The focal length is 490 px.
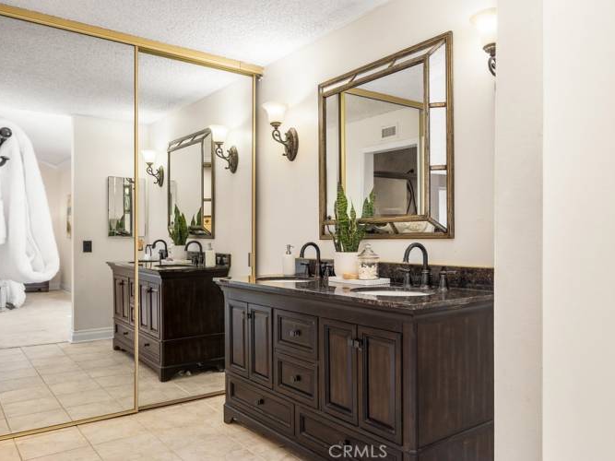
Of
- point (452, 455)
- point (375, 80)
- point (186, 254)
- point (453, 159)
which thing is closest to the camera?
point (452, 455)

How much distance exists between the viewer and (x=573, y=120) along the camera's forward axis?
39.1 inches

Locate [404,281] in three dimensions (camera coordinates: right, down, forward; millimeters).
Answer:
(523, 276, 2643)

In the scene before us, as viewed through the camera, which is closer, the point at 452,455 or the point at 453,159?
the point at 452,455

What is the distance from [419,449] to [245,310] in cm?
133

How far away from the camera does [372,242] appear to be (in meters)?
2.97

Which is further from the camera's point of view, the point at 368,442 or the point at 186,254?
the point at 186,254

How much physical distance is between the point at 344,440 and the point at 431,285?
2.85ft

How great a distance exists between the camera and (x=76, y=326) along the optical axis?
3247 millimetres

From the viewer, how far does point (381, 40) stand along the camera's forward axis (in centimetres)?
292

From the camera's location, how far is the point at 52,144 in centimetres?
311

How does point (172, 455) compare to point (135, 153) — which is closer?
point (172, 455)

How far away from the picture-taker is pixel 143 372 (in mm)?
3472

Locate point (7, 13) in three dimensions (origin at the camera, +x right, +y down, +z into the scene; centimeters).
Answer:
(-176, -128, 299)

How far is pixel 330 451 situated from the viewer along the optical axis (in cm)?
229

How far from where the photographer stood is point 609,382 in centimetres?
94

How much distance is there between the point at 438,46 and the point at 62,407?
3.05 m

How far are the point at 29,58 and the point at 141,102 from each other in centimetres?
69

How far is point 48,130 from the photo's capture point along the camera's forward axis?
10.2ft

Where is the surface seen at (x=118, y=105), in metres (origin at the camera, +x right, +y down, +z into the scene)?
(-1.26, -0.84, 3.36)

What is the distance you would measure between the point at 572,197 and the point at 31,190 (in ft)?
9.33

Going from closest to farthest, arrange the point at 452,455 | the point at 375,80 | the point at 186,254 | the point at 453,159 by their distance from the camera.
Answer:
the point at 452,455
the point at 453,159
the point at 375,80
the point at 186,254

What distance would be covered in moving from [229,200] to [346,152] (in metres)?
1.19
